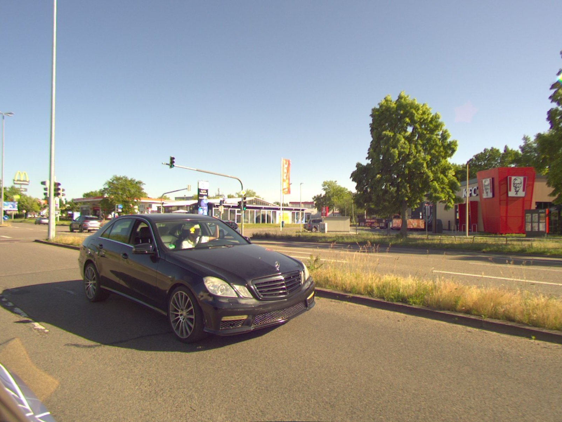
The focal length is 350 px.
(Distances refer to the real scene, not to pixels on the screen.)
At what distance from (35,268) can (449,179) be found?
2407 centimetres

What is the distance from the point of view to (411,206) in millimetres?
27221

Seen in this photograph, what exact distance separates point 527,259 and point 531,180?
797 inches

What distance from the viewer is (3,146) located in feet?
152

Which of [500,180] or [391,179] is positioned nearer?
[391,179]

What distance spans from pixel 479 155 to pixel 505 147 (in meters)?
5.09

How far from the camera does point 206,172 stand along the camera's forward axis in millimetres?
29448

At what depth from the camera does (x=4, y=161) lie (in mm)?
46430

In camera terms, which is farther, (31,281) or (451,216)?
(451,216)

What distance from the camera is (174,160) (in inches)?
1063

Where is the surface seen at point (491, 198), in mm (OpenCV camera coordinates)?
(19747, -1118, 32196)

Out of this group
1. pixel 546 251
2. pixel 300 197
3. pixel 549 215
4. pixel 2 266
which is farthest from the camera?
pixel 300 197

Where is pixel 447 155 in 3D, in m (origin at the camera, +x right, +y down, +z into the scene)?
(12.45, -4.02, 25.73)

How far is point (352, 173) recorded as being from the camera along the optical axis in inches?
1146

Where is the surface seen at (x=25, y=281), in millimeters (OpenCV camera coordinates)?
(-5603, 1511, 7877)

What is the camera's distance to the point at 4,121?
46.5 metres

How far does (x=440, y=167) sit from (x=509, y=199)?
398 inches

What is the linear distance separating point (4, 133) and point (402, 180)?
164 feet

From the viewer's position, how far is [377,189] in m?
25.8

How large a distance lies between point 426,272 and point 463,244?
51.6 feet

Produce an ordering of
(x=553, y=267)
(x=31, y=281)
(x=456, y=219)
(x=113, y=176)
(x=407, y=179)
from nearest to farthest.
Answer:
(x=31, y=281) < (x=553, y=267) < (x=407, y=179) < (x=456, y=219) < (x=113, y=176)

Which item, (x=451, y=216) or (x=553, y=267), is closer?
(x=553, y=267)

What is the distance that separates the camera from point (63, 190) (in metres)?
20.4
